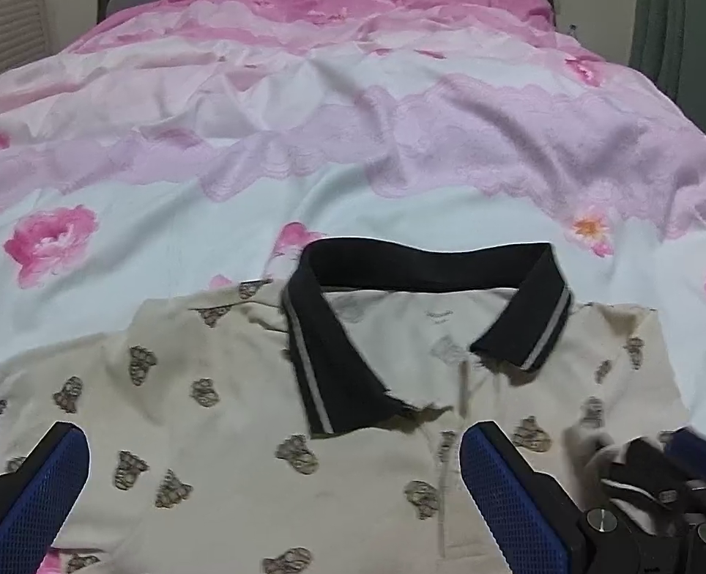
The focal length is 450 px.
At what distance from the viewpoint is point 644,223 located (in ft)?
1.162

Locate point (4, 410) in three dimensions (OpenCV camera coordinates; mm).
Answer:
(-188, 68, 185)

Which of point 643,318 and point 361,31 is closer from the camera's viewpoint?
point 643,318

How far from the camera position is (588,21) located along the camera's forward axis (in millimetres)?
1734

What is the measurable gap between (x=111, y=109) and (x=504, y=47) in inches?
21.87

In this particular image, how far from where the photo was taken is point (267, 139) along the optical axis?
14.43 inches

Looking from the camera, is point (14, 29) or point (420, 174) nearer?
point (420, 174)

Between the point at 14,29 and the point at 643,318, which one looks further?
the point at 14,29

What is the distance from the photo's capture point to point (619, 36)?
175.9 centimetres

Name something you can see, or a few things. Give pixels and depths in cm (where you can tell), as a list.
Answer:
- pink floral cover (279,130)
- cream polo shirt (220,408): 22.1 cm
- black collar (425,254): 28.0 cm

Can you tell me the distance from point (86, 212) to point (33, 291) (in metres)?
0.074

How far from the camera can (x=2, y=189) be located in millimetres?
380

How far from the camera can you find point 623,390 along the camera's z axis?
222mm

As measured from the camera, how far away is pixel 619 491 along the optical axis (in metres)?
0.168

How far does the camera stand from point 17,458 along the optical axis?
0.523 feet

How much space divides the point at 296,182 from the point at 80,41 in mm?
955

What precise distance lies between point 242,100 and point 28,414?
0.368m

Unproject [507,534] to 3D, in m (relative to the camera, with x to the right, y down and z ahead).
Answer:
(0.036, 0.053, 0.085)
